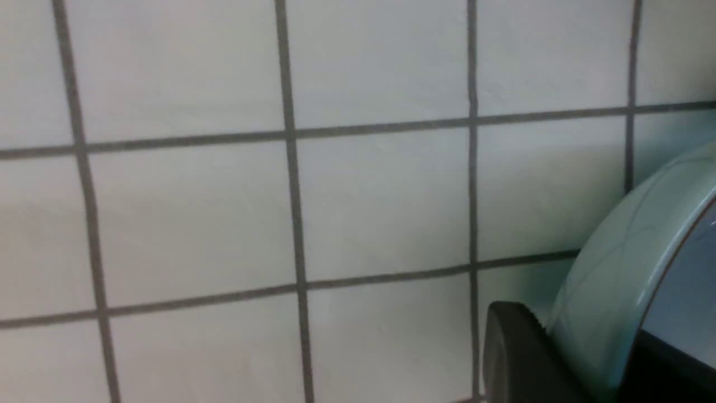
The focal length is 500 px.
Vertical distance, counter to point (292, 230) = 0.000 m
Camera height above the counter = 0.117 m
